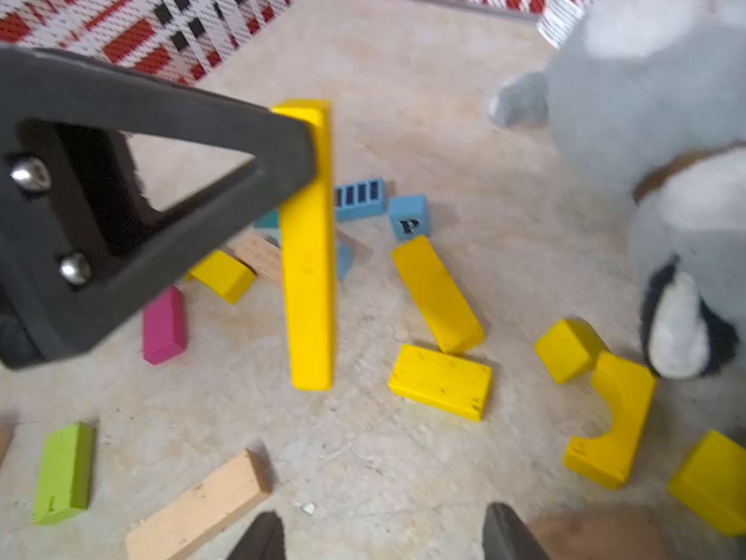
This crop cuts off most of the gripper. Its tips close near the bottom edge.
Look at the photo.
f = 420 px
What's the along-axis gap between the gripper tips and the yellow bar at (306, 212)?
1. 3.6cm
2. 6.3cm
2
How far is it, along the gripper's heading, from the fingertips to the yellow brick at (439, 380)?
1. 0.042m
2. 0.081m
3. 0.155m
3
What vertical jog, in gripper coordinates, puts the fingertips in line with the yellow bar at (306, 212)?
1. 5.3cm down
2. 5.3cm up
2
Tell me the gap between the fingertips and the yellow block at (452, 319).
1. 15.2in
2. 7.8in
2
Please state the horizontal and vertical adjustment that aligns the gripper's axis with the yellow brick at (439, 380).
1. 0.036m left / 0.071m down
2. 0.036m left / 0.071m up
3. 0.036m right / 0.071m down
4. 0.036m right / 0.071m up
3
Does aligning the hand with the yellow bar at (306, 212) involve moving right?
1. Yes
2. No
2
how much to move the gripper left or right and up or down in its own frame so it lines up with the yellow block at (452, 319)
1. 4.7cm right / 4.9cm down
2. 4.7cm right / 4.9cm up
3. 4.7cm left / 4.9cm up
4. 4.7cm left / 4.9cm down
1
